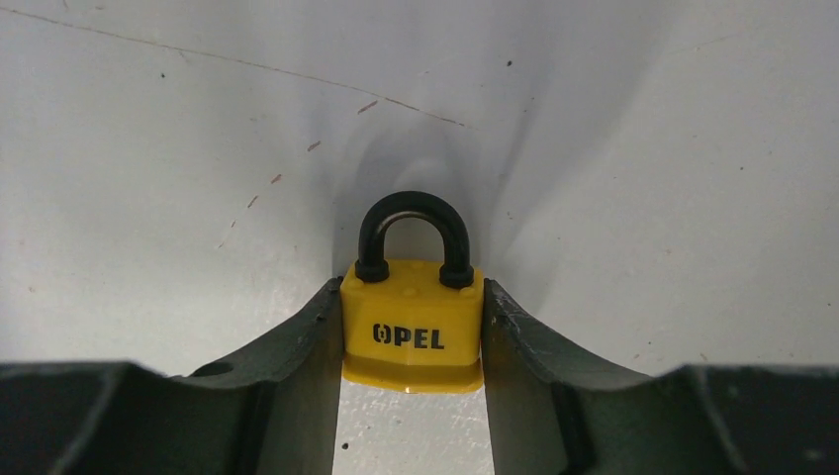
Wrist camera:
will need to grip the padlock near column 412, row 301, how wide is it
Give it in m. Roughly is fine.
about 0.04m
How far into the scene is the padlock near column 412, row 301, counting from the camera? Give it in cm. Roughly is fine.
about 12cm
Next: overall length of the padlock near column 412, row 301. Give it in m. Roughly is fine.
about 0.06m
